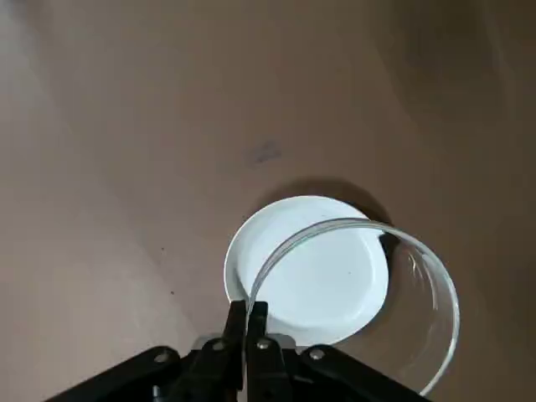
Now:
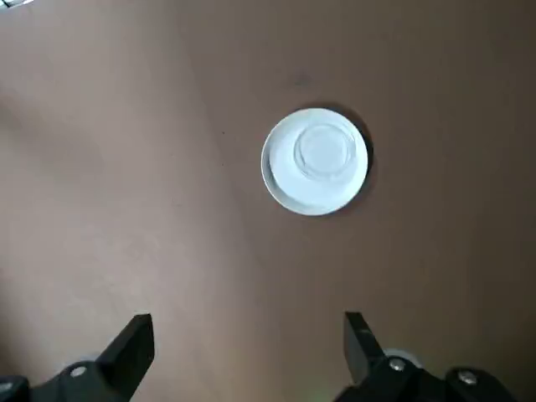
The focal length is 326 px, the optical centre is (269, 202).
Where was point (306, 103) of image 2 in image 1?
[280, 186]
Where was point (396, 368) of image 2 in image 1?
on the gripper
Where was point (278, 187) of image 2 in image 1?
hidden
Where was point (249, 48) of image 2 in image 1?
[177, 120]
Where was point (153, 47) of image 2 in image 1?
[36, 143]
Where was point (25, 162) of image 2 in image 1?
out of view
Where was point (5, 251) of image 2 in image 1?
out of view
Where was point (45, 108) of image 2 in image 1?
out of view
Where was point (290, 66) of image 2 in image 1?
[244, 137]
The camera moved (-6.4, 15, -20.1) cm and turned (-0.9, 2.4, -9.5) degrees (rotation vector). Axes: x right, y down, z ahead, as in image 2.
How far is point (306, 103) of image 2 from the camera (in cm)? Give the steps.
Same point in image 1: (280, 186)
Lens distortion: small
Corrected for the turn = (280, 186) rotated by (0.9, -2.4, 9.5) degrees = (269, 182)
Shift in y = 182 - 103 = 79 px
Pixels from centre = 182 - 202 = -20 px
Depth = (focal length * move down - pixels from centre * move ahead) / shift = (326 * 15 - (-20) * (-20.1)) / 79 = (4890 - 402) / 79 = 4488 / 79 = 56.8 cm
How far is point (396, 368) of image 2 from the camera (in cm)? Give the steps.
Same point in image 1: it moves with the camera, so can't triangulate
Depth by eye: about 9.3 cm
